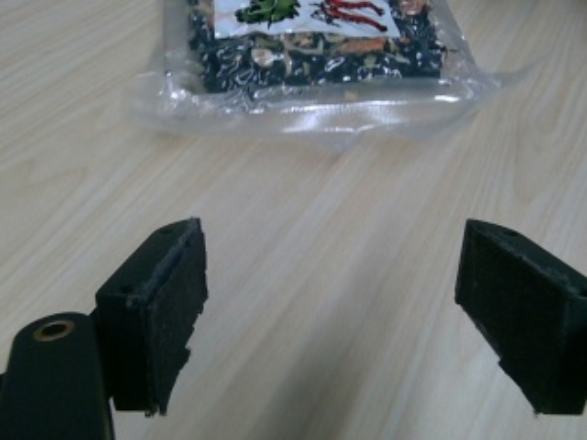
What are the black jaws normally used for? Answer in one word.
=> Gripping
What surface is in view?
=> It is a pale surface with a wood-grain pattern.
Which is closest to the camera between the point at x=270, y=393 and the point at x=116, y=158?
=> The point at x=270, y=393.
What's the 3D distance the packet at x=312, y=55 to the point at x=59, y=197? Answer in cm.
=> ~13.4 cm.
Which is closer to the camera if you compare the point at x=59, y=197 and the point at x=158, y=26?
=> The point at x=59, y=197.
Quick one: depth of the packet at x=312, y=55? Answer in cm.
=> ~20.2 cm.
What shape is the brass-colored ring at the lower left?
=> It is round, and looks oval from this angle.
